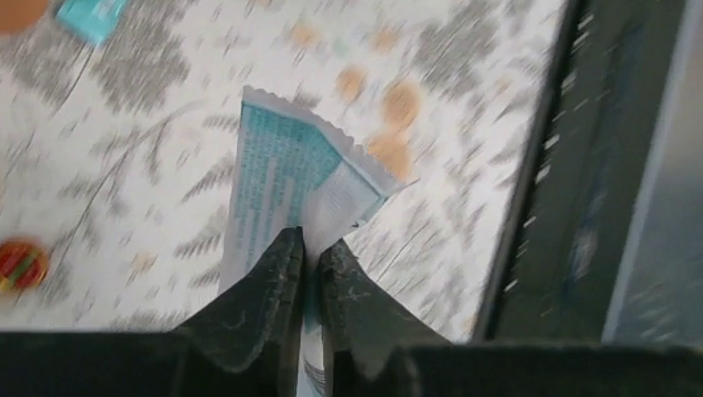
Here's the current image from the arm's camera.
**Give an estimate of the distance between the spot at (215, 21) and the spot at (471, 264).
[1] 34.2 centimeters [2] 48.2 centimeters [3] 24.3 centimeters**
3

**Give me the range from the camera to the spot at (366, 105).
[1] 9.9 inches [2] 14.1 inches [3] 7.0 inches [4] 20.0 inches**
2

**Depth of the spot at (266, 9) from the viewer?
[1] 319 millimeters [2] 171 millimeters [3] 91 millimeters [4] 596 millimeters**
1

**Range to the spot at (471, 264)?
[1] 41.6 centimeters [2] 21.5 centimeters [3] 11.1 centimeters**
1

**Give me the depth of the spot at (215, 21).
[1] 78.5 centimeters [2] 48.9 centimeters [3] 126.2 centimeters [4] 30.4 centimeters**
4

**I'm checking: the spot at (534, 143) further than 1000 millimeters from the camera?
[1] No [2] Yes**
1

